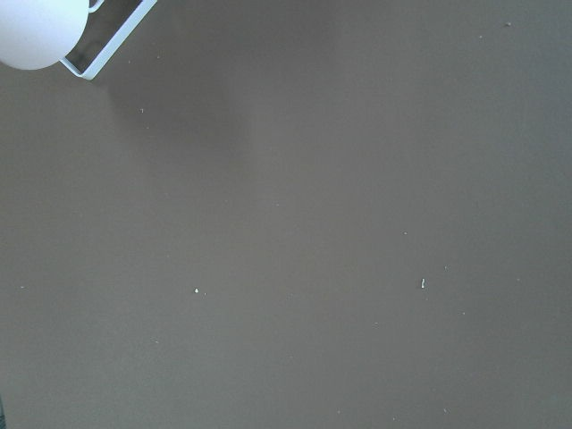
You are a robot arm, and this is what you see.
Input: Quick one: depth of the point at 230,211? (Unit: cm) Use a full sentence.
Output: From the viewpoint of this photo, the point at 230,211 is 33.6 cm away.
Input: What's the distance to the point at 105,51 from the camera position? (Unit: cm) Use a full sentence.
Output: The distance from the camera to the point at 105,51 is 31.7 cm.
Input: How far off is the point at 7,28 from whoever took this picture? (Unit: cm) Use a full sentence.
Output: Relative to the camera, the point at 7,28 sits at a depth of 21.2 cm.
